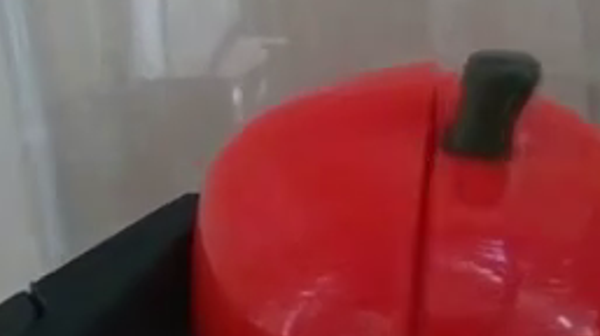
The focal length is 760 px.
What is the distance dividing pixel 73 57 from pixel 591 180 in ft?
0.267

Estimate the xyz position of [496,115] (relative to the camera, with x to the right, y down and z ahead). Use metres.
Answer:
(0.020, -0.006, 0.077)

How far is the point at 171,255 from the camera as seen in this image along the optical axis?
0.090 metres

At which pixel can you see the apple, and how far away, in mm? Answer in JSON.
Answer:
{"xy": [430, 288], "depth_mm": 73}

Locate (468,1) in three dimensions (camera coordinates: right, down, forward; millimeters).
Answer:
(27, -27, 117)

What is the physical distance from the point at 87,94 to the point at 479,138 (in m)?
0.069

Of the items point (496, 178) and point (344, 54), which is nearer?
point (496, 178)

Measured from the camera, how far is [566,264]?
0.074m

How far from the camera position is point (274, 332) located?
0.078m

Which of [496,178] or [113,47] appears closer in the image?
[496,178]

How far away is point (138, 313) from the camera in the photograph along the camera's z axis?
3.18 inches

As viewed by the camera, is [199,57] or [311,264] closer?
[311,264]

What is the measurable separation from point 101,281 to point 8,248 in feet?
0.180

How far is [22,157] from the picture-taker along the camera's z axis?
0.411 ft

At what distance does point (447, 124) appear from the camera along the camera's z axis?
0.272 feet

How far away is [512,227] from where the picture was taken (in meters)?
0.075

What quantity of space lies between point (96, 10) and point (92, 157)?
0.077 feet

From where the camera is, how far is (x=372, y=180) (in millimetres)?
79
